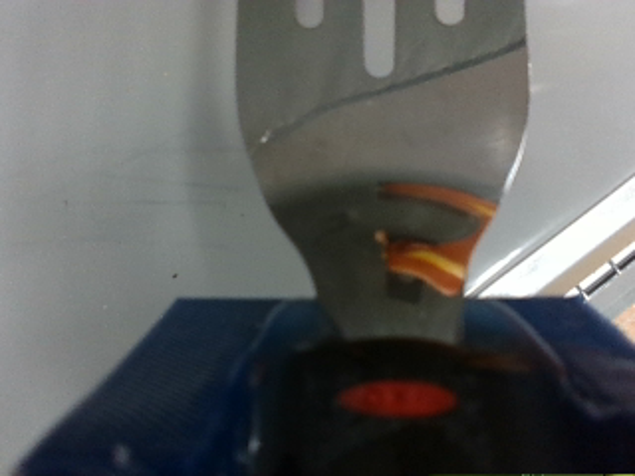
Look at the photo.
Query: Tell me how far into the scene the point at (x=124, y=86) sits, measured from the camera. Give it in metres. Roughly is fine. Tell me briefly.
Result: 0.17 m or so.
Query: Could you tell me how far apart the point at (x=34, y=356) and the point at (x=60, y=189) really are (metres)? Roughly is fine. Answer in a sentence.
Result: I'd say 0.05 m.
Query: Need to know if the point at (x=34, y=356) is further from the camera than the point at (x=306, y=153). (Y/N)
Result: Y
